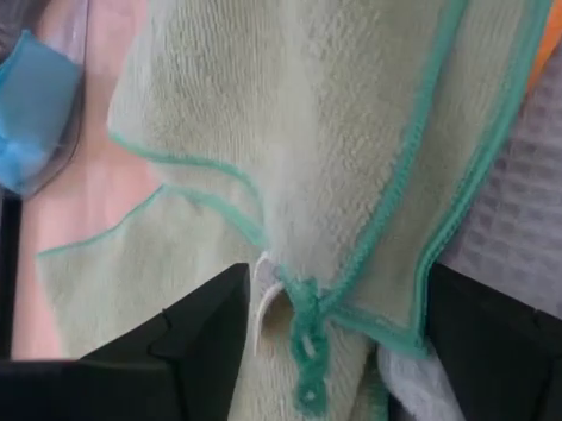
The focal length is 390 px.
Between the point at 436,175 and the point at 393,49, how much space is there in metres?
0.038

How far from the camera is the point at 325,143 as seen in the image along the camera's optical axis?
11.2 centimetres

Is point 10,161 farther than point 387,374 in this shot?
Yes

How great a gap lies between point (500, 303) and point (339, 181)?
0.051m

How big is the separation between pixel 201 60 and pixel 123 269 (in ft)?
0.517

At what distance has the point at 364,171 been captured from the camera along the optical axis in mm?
107

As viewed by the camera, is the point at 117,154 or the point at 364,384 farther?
the point at 117,154

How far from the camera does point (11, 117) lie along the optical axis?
0.359m

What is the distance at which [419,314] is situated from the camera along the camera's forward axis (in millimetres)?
105

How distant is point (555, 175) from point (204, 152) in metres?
0.135

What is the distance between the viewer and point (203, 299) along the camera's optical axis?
0.081m

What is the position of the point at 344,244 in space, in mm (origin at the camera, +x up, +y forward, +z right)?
(-9, 107, 18)

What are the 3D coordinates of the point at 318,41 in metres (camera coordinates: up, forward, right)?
(0.049, 0.112, 0.011)

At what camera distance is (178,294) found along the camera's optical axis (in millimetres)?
221

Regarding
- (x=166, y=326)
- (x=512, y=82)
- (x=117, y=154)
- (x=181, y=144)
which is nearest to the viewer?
(x=166, y=326)

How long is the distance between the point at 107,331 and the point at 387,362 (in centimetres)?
19.8

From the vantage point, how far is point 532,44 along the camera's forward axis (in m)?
0.104

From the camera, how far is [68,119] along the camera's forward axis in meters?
0.401

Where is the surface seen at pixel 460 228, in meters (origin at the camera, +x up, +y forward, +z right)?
(-0.006, 0.128, 0.061)

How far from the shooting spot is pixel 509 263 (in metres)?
0.115

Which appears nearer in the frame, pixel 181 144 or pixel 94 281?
pixel 181 144

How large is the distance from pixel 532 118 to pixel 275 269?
9.5 centimetres

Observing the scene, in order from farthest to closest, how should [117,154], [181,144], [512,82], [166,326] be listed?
[117,154] > [181,144] > [512,82] > [166,326]
